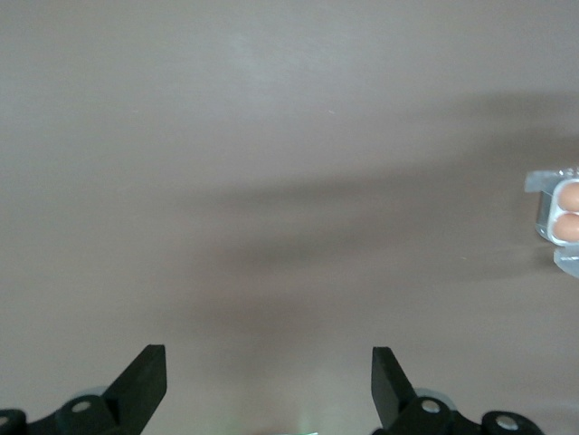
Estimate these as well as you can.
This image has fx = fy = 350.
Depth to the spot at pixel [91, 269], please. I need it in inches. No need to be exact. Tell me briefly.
Approximately 22 inches.
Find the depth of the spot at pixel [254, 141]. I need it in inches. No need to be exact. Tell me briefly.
Approximately 20 inches.
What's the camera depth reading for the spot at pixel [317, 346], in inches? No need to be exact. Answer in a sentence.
It's 24 inches away.
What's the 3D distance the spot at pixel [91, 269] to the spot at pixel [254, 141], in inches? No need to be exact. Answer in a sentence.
The distance is about 13 inches.
